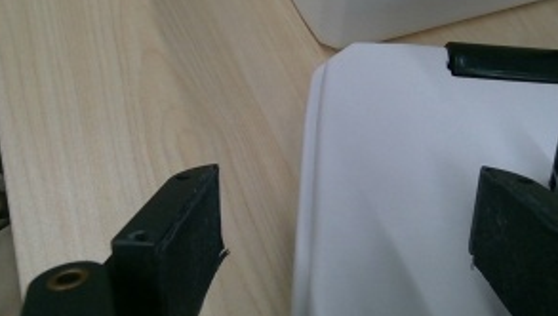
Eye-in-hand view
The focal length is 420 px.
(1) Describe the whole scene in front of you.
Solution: My two dark gripper fingers reach in from the lower left and right over a light wood-grain surface. A smooth white object with a black bar along its upper edge lies on the right, partly behind one finger. Part of another white object shows at the top.
(2) Is the spot at pixel column 256, row 305 at less than 300 mm from the camera?
Solution: Yes.
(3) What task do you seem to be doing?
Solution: I may be reaching for the white object with the black bar, though one still photo can't confirm it.
(4) Please report the distance between the lens and the point near column 435, row 219.
Solution: 134 mm.
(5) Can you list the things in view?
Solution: Gripper fingers, white objects, black bar, wooden surface
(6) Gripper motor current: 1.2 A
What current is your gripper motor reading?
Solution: 1.2 A
